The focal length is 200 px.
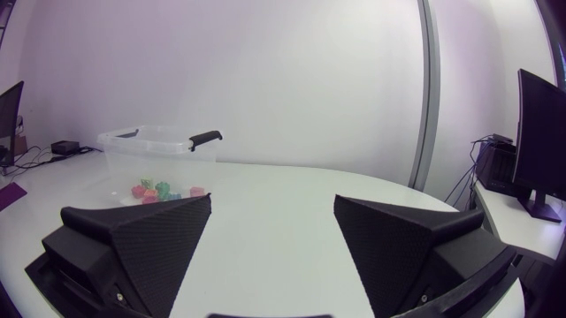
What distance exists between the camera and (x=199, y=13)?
65.8 centimetres

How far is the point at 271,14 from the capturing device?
2.203 ft

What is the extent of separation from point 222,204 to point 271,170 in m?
0.307

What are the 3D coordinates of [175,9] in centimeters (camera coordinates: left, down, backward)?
(43.6, -61.3, -64.4)

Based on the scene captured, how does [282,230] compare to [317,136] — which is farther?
[317,136]

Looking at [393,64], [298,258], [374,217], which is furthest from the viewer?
[393,64]

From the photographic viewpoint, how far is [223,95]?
2.463 feet

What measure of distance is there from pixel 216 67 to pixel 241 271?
2.317 ft

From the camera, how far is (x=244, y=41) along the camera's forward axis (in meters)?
0.698

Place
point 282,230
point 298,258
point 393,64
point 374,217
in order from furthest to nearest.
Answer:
point 393,64
point 282,230
point 298,258
point 374,217

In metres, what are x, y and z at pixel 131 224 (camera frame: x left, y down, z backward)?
(0.041, 0.022, -0.043)

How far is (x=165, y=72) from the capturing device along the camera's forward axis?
0.718 metres

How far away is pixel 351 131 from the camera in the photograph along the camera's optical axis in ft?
2.595

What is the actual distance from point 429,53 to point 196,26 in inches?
35.21

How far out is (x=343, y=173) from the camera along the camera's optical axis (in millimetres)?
739

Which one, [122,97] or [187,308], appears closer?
[187,308]

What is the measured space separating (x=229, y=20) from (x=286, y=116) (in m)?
0.460

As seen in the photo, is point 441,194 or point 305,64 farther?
point 441,194

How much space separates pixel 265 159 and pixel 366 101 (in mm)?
486

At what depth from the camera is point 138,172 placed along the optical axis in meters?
0.341

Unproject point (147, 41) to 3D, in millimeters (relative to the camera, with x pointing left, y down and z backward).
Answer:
(575, -486, -675)

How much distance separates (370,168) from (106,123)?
1318mm

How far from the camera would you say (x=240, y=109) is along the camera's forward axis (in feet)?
2.512
